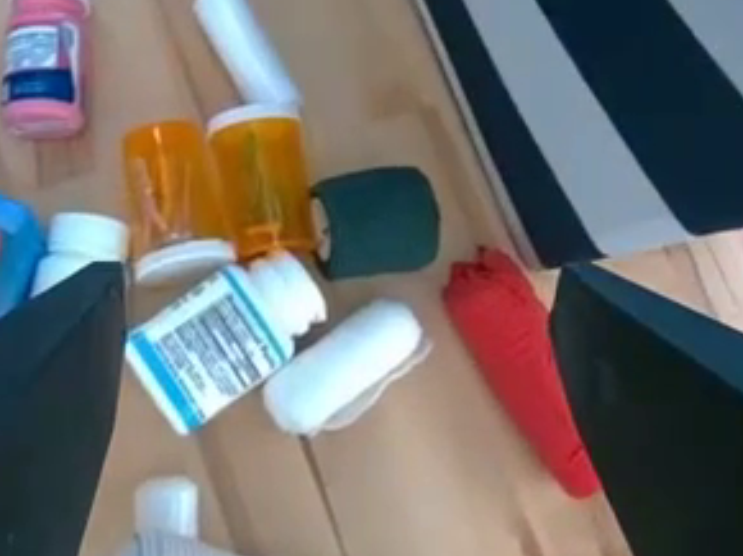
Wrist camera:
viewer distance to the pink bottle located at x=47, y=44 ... 38.4 cm
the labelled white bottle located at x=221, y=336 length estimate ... 8.6 cm
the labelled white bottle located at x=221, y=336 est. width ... 4.8 cm
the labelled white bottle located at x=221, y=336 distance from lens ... 35.5 cm
